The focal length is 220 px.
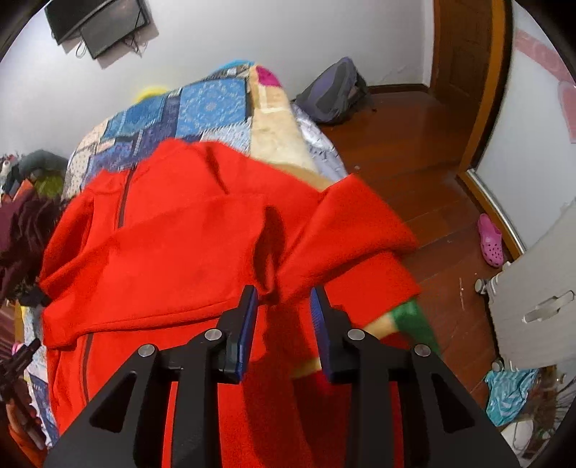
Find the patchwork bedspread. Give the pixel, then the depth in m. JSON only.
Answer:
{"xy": [202, 107], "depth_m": 0.498}

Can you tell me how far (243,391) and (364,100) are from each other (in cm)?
160.3

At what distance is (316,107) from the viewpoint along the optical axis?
107.7cm

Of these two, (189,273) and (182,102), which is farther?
(182,102)

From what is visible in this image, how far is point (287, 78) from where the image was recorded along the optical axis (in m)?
1.139

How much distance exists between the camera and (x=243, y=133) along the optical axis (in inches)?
17.26

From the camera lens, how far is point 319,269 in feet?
0.538

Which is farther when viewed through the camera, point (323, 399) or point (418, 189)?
point (418, 189)

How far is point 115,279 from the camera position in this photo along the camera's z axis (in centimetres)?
18.7

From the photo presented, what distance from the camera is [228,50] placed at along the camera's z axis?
0.900 m

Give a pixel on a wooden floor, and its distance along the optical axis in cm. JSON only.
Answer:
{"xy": [425, 172], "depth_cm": 86.6}

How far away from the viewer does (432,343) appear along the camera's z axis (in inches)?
5.68

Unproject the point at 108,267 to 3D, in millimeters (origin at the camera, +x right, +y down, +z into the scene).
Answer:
(-205, 34, 202)

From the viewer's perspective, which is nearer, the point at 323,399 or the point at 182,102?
the point at 323,399

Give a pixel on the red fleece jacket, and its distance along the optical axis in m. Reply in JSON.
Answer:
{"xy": [172, 252], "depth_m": 0.185}

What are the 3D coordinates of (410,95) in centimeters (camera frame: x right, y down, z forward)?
(102.0, -112.6, 126.4)

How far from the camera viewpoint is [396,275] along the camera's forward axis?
18.1cm

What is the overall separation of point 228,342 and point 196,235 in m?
0.134

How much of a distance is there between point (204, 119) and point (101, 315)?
0.513 meters

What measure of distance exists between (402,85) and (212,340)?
6.568 feet
